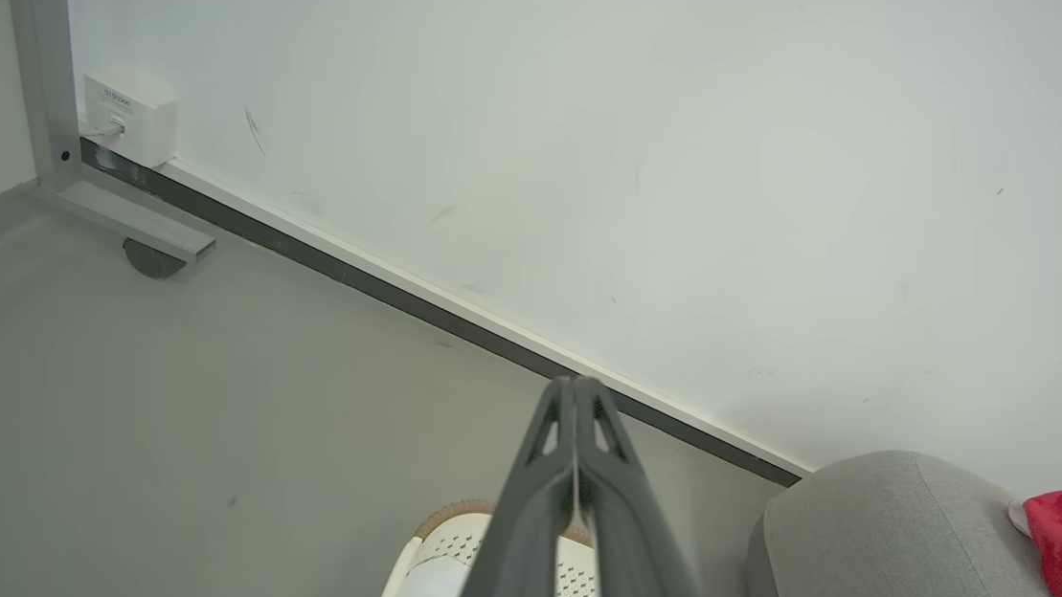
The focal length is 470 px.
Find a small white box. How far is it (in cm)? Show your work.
Position in the image: (127, 98)
Endpoints: (130, 71), (130, 159)
Size in pixels = 159 - 71 = 88 px
Actual size ≈ 10.9 cm
Depth = focal length · actual size / size in pixels = 470 · 10.9 / 88 = 58.2 cm
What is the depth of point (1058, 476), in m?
0.880
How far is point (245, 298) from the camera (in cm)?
63.7
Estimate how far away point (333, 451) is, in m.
0.558
